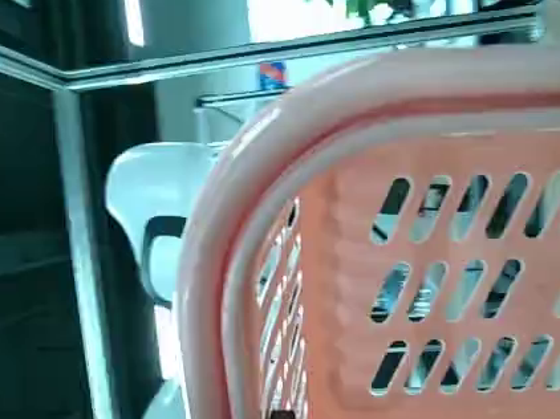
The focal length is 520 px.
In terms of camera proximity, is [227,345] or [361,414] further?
[361,414]

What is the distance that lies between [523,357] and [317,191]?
0.421ft

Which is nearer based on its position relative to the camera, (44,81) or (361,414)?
(361,414)

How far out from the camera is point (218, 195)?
3.49 inches

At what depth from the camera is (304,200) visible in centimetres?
22.9

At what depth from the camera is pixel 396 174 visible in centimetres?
22.6

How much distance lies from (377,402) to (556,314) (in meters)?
0.095

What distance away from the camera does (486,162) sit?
22.0 cm

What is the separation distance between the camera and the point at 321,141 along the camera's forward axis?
0.091m

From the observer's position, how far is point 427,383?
0.246m

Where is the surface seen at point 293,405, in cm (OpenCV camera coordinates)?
(0.5, 7.7, 19.7)

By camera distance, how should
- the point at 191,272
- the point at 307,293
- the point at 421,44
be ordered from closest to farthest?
1. the point at 191,272
2. the point at 307,293
3. the point at 421,44

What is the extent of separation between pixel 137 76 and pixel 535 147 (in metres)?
1.200

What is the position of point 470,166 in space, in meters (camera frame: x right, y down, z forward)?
(0.083, -0.019, 0.223)

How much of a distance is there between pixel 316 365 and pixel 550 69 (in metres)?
0.188

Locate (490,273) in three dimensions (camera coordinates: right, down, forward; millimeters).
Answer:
(97, 30, 232)

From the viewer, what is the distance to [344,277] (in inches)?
9.43

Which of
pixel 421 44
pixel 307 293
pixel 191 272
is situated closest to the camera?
pixel 191 272

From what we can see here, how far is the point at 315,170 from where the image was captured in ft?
0.298

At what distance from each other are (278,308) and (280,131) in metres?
0.090

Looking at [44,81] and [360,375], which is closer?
[360,375]

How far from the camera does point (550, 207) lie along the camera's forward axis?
8.84 inches

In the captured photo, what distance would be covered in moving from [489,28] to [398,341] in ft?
3.723
